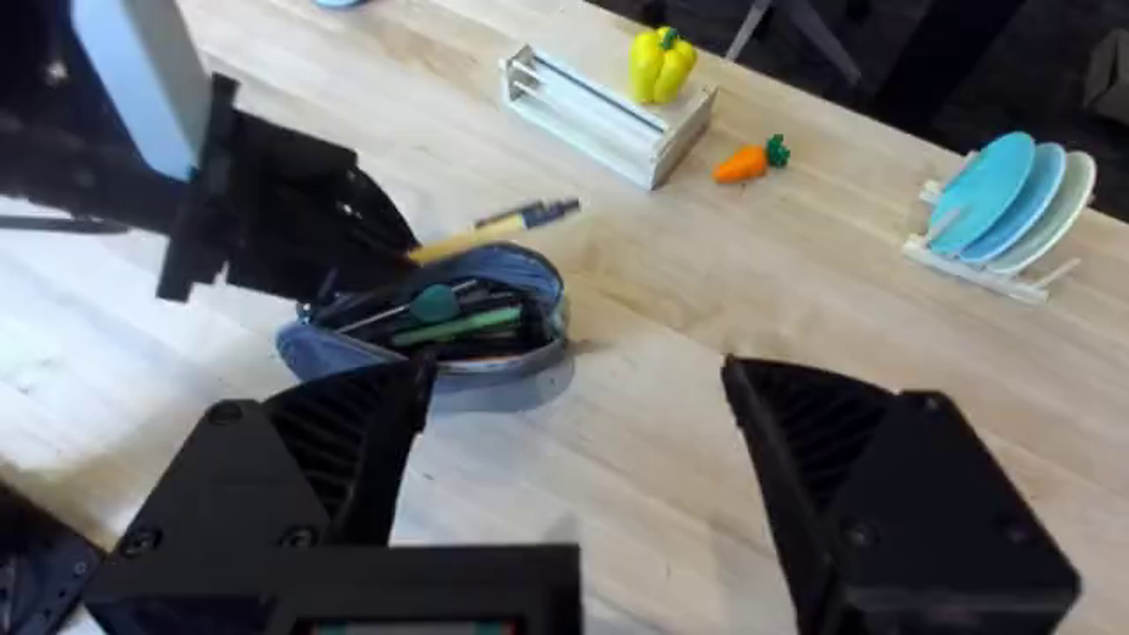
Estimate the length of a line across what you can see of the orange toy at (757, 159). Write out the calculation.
Actual size ≈ 7.7 cm
Endpoints: (714, 177), (786, 148)
Size in the image = √((786 - 714)² + (177 - 148)²) = 78 px
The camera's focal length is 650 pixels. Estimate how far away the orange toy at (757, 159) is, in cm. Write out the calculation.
Depth = focal length · actual size / size in the image = 650 · 7.7 / 78 = 64.2 cm
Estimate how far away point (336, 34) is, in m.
0.71
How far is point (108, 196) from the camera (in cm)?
27.7
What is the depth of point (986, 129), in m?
1.84
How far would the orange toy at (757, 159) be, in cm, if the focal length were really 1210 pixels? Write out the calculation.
Depth = focal length · actual size / size in the image = 1210 · 7.7 / 78 = 119.4 cm
